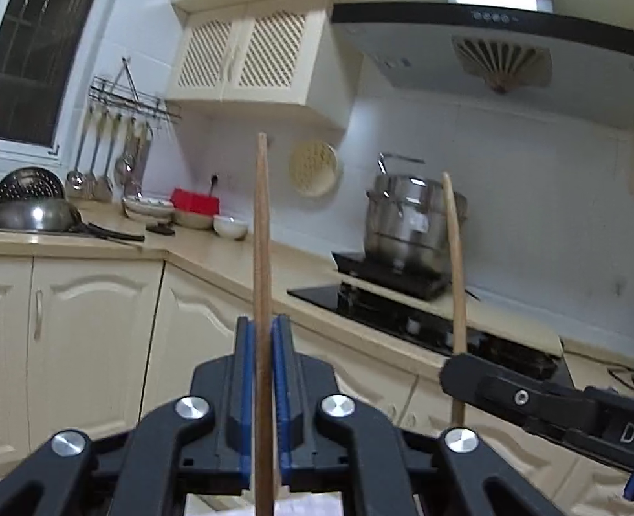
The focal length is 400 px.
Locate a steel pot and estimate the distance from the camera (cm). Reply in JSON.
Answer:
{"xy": [411, 217], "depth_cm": 99.6}

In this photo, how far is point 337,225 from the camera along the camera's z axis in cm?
152.4

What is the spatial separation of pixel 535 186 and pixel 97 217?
1.51m

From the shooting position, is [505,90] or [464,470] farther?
[505,90]

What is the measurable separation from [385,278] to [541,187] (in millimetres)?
667

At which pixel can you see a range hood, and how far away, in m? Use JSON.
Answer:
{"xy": [501, 48], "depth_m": 0.889}

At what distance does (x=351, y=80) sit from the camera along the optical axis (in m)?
1.41

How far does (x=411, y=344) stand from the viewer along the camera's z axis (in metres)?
0.86

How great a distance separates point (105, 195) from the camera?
147.0cm

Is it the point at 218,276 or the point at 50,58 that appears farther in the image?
the point at 50,58

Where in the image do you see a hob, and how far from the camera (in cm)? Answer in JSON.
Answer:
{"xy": [417, 320], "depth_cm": 90.5}

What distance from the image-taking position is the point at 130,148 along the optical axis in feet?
4.96

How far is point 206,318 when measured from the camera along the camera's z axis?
1076 mm

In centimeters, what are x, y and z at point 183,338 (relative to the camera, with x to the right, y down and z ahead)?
(-39.2, 24.4, 112.5)

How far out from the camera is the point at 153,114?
1556mm

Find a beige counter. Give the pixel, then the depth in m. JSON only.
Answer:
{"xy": [152, 249], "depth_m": 1.101}

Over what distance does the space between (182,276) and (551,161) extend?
123.9 cm

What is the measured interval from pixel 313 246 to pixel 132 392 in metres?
0.88

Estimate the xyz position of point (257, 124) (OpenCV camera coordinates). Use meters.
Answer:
(-0.256, -0.595, 1.696)

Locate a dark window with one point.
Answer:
[10, 22]

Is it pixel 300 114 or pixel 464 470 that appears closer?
pixel 464 470

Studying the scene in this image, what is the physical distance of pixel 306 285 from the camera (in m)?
1.16
